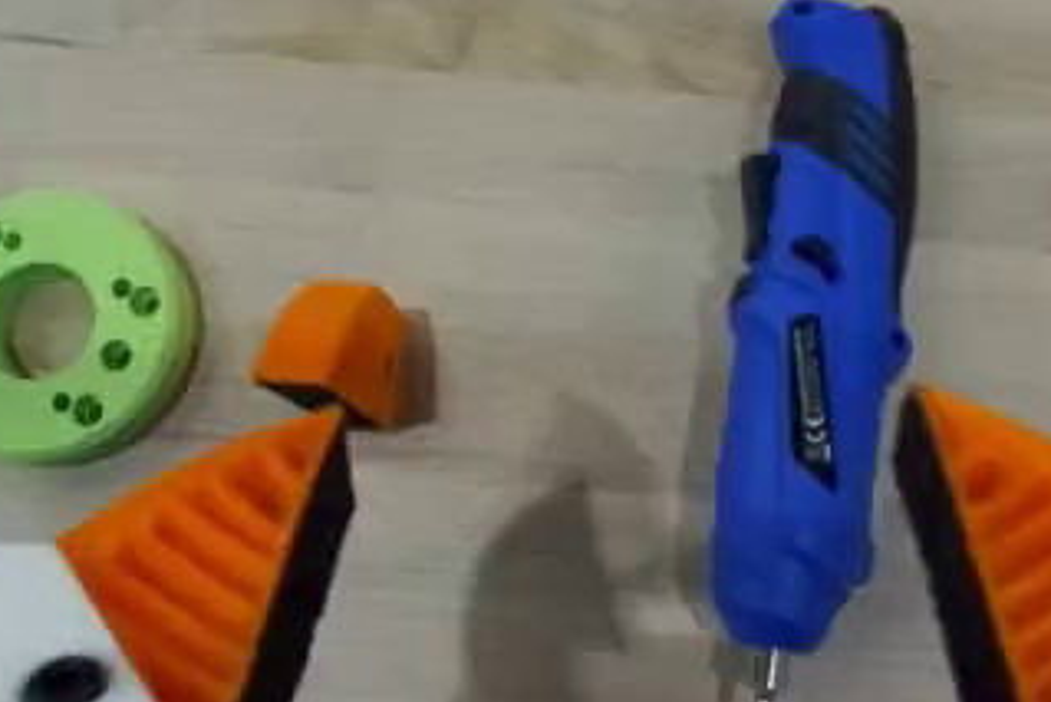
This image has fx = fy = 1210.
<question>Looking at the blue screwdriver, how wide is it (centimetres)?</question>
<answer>Just about 4.9 cm.</answer>
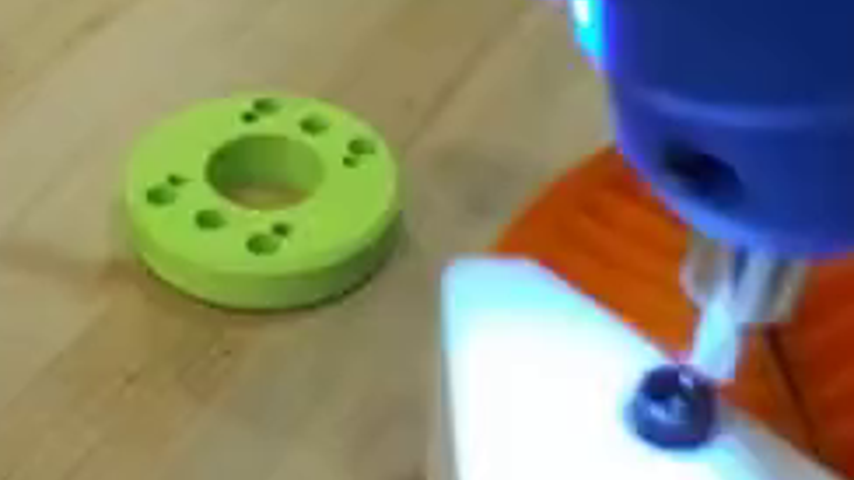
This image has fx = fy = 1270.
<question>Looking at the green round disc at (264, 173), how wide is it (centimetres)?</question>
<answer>Just about 8.5 cm.</answer>
